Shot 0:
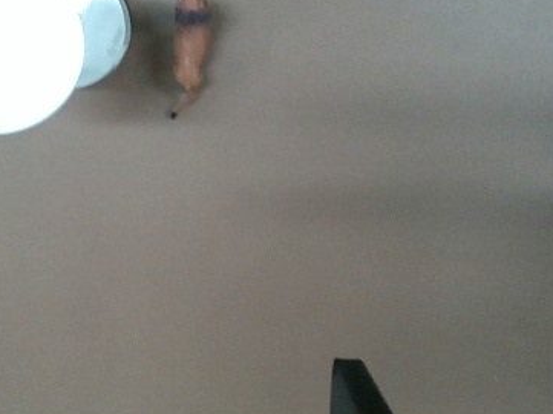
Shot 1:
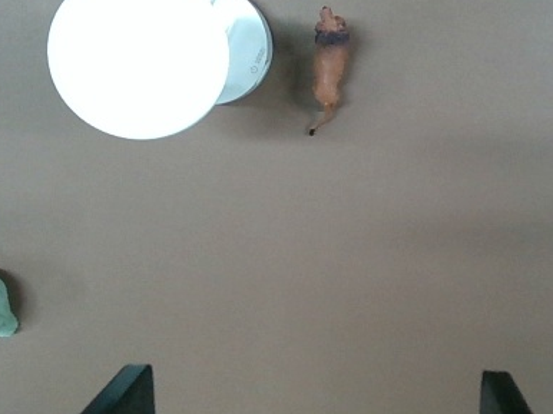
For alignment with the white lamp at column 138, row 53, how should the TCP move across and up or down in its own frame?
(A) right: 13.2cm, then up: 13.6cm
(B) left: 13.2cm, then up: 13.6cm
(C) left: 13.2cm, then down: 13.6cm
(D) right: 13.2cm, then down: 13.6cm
(B)
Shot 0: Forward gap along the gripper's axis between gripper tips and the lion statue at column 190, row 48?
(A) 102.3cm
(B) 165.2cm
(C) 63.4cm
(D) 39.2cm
(D)
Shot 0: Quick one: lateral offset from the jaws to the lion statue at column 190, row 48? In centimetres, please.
Right: 0.6cm
